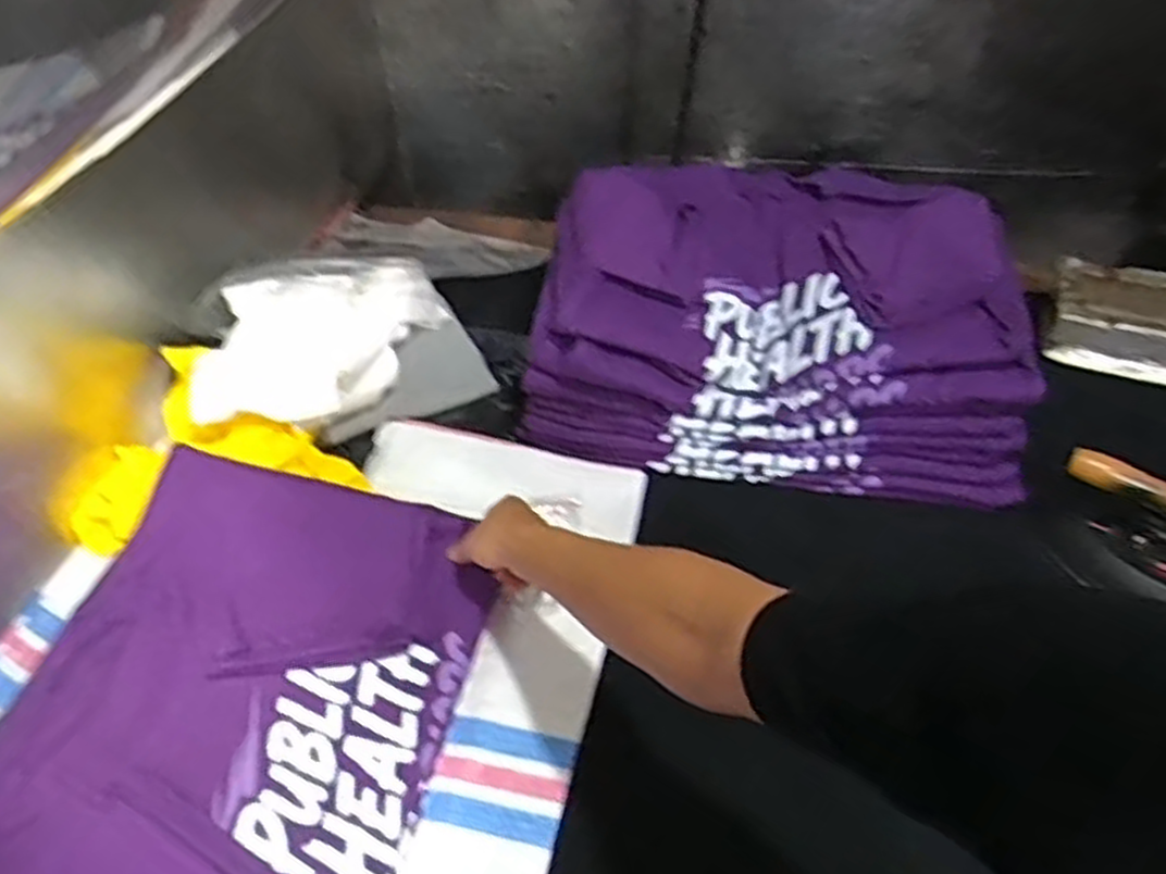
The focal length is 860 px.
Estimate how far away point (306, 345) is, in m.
0.891
